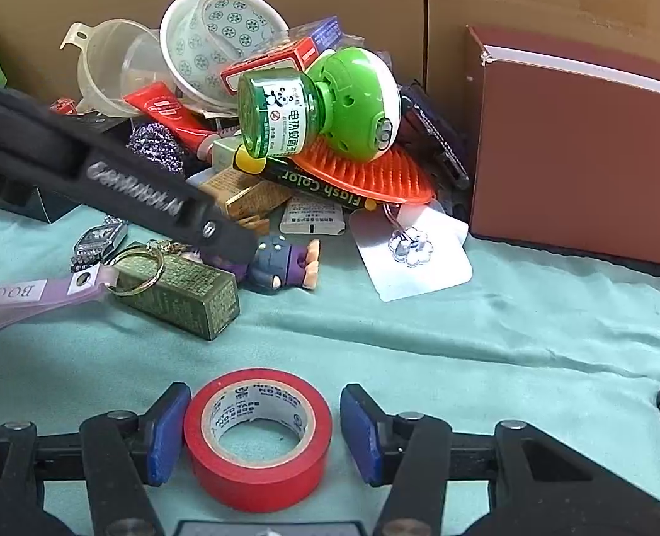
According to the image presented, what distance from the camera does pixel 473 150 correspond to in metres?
0.272

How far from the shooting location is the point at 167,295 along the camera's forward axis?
193 millimetres

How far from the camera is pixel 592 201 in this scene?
24.8 centimetres

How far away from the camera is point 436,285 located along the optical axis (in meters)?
0.239

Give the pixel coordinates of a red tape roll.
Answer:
[260, 455]

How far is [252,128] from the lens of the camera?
0.223 metres

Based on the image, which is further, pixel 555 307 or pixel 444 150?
pixel 444 150

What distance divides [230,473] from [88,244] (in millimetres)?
191

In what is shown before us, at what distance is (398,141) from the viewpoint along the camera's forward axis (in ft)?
0.937

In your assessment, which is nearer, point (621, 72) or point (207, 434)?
point (207, 434)

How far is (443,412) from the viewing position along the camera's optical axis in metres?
0.173

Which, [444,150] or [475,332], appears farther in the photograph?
[444,150]

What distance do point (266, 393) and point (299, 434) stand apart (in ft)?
0.055

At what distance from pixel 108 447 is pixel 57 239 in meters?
0.243

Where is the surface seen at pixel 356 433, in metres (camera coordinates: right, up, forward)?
(0.008, -0.043, 0.118)

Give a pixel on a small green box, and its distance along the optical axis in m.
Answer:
[184, 295], 0.190 m

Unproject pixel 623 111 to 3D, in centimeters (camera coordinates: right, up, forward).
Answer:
(16.2, 8.5, 21.1)

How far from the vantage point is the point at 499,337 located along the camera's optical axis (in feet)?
0.672

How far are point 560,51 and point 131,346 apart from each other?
41.3cm
